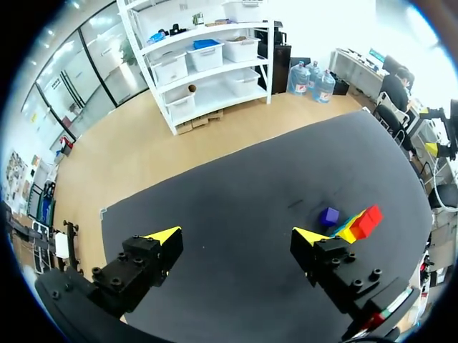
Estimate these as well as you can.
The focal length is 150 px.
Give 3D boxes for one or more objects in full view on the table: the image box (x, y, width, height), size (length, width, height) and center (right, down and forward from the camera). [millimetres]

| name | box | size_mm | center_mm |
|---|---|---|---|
| purple cube | [321, 207, 18, 20] | [39, 35, 31] | [212, 100, 261] |

